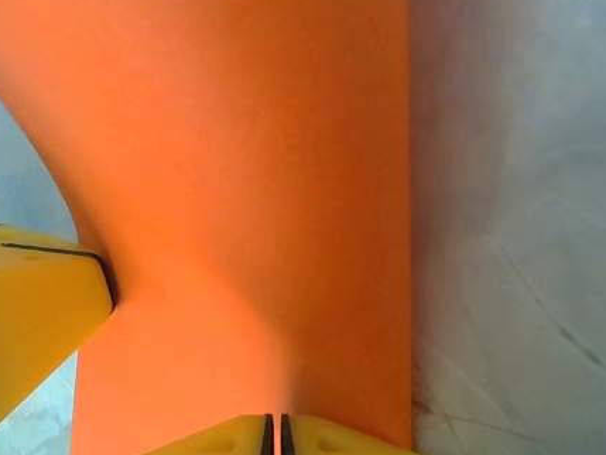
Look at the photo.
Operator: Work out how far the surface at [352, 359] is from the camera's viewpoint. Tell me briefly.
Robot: Roughly 7.9 cm.
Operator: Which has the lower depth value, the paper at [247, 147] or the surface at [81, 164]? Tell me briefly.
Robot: Should be the paper at [247, 147].
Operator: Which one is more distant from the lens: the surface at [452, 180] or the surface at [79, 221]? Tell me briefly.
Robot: The farther one is the surface at [79, 221].
